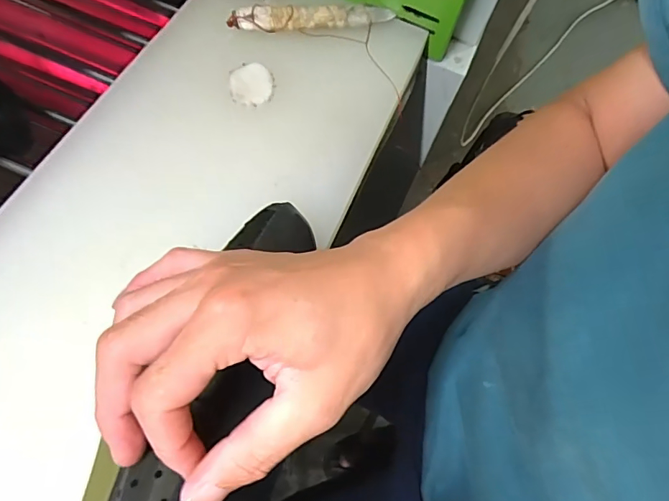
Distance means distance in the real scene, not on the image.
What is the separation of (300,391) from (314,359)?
1.7 centimetres

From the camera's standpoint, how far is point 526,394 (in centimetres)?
29.0

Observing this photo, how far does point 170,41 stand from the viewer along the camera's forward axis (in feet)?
1.429

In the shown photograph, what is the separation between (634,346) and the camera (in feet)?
0.737

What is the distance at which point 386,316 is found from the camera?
21.3 cm

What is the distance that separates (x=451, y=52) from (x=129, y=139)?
36.2 centimetres

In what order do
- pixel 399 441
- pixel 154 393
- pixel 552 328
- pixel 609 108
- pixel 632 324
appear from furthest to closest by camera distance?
pixel 399 441 → pixel 609 108 → pixel 552 328 → pixel 632 324 → pixel 154 393

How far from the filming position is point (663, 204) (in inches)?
8.80

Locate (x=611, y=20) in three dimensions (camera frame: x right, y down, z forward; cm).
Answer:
(100.9, -83.7, 164.4)

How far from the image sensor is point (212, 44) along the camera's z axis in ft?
1.450

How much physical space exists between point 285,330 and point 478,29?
0.469 meters

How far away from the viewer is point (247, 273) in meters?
0.207

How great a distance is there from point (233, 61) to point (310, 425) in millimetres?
360

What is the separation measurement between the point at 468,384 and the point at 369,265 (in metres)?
0.190

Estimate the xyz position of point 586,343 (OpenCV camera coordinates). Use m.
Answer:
(0.139, 0.051, 0.250)

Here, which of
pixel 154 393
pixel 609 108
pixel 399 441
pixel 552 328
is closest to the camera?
pixel 154 393

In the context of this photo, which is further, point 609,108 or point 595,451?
point 609,108

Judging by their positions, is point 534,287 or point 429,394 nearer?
point 534,287

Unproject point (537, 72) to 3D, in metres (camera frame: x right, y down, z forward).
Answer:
(0.695, -0.609, 1.558)

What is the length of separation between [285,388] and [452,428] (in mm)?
232

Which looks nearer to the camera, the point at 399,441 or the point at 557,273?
the point at 557,273

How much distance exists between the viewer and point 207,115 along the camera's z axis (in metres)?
0.412

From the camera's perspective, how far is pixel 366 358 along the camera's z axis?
0.677 feet
